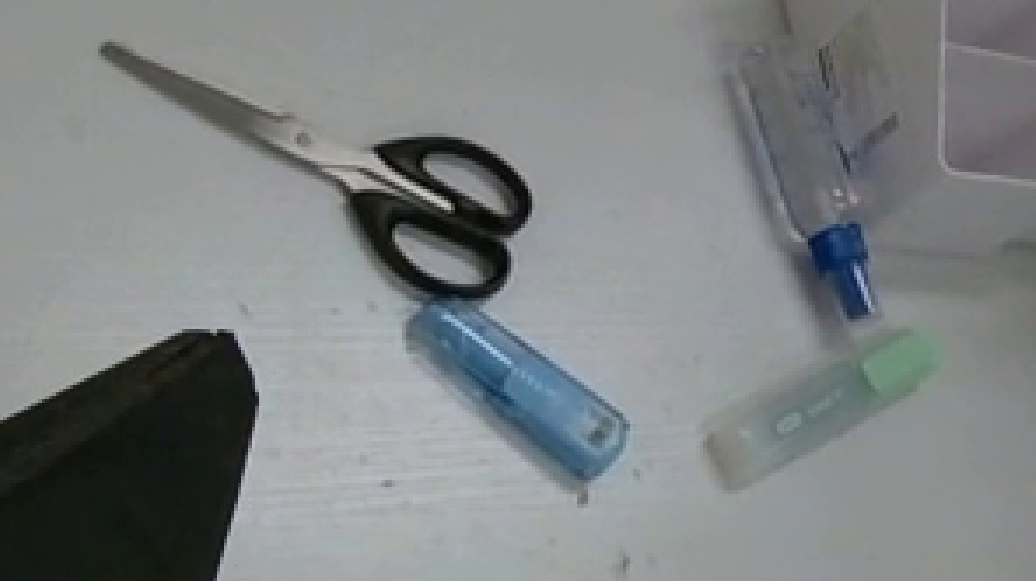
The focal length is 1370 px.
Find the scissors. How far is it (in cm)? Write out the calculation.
Location: (393, 190)
Edges: (103, 45), (510, 249)
Apparent span = sqrt((510 - 103)^2 + (249 - 45)^2) = 455 px
True span: about 15.3 cm
Depth = focal length * true span / apparent span = 1370 * 15.3 / 455 = 46.1 cm
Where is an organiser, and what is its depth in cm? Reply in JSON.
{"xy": [974, 12], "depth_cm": 62.1}
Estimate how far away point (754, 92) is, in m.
0.601
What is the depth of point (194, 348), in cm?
13.7
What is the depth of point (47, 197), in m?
0.424
